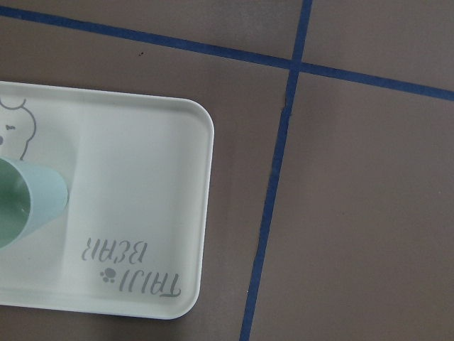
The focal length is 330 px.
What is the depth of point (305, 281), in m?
0.348
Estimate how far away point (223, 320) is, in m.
0.347
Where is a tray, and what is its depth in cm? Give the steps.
Location: (135, 170)
Edges: (89, 312), (108, 92)
Apparent size = √((108 − 89)² + (312 − 92)²) = 221 px
Physical size ≈ 22.7 cm
Depth = focal length × physical size ÷ apparent size = 330 × 22.7 ÷ 221 = 33.9 cm
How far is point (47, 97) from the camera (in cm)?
33.4
